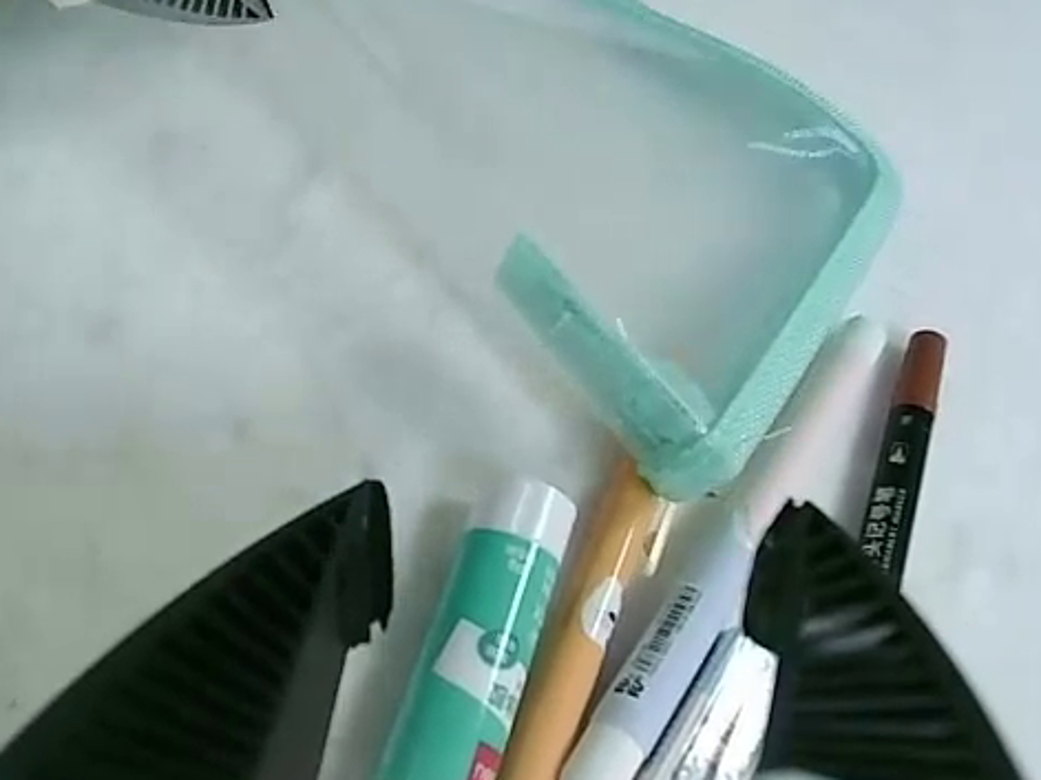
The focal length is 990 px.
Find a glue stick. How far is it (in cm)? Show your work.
Pixel: (485, 670)
Edge pixels: (410, 687), (514, 717)
Size in the image = sqrt((514 - 410)^2 + (717 - 687)^2) = 108 px
Real size: about 1.9 cm
Distance from the camera = focal length * real size / size in the image = 990 * 1.9 / 108 = 17.4 cm
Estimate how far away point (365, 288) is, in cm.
21.8
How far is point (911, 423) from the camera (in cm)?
23.2
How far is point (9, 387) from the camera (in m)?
0.185
